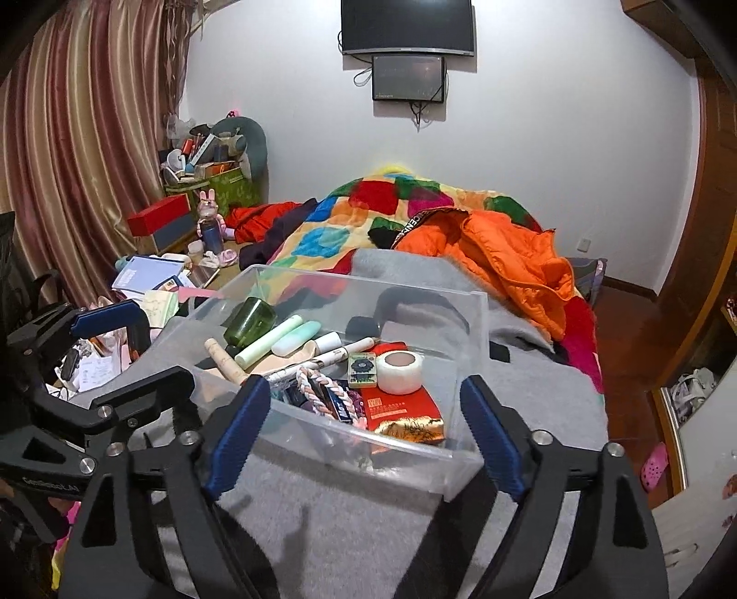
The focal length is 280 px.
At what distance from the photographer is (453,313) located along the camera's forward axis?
0.854ft

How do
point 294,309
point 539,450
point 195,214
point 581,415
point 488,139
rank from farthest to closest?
point 488,139
point 195,214
point 294,309
point 581,415
point 539,450

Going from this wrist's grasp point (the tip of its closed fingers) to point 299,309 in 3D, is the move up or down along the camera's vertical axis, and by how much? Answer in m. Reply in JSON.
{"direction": "up", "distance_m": 0.033}

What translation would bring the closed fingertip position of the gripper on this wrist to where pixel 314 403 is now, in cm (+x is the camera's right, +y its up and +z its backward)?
(-3.8, -3.8, -7.8)

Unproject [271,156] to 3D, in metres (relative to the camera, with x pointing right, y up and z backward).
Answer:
(-0.636, 1.039, -1.714)

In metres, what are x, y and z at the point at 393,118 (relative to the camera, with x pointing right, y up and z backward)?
(0.176, 1.090, -1.395)

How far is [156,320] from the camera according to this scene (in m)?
0.67

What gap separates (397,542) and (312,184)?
1.95 metres

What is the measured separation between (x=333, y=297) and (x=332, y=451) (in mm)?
164

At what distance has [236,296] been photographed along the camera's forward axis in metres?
0.29

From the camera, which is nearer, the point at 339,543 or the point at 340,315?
the point at 339,543

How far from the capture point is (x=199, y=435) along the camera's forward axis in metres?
0.07

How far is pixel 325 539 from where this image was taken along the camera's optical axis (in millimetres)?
142

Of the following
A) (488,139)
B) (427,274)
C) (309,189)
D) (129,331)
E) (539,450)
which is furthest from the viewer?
(309,189)

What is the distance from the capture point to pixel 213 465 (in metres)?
0.06

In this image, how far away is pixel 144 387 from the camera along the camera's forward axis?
9.3 cm

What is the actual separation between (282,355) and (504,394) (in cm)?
21.5

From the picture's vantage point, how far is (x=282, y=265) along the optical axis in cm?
65.8

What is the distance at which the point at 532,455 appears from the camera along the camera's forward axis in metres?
0.06

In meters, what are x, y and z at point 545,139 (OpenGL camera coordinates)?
(1.049, 0.953, -1.176)

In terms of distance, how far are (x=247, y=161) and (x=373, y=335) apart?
1.76 meters

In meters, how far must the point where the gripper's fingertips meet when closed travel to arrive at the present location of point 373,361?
0.13

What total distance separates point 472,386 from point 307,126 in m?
1.90

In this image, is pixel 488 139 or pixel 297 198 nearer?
pixel 488 139

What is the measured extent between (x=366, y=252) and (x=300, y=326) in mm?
216

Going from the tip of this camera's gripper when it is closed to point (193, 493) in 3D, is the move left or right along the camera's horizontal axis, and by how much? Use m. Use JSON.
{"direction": "left", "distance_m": 0.043}

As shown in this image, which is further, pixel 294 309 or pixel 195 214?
pixel 195 214
